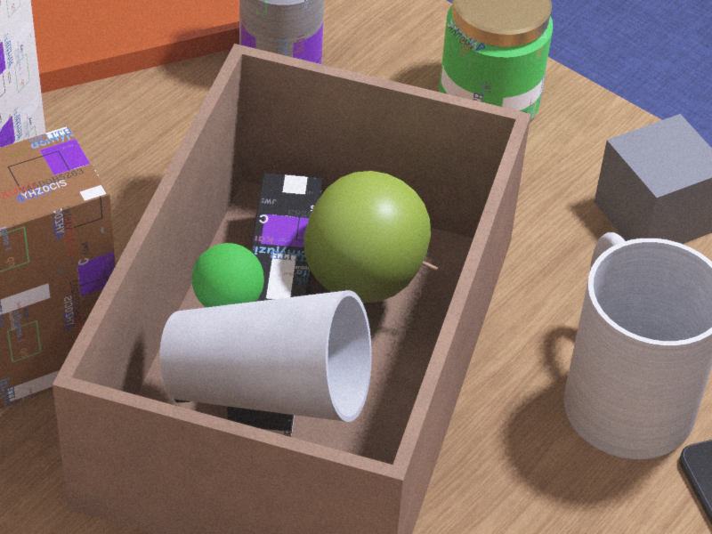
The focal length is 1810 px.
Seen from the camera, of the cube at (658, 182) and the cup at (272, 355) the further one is the cube.
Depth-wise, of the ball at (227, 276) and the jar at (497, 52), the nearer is the ball.
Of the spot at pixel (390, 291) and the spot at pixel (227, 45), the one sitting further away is the spot at pixel (227, 45).
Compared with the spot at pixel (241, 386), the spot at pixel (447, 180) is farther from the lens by 0.19 m.
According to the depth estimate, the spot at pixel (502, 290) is 1.22 m from the camera.
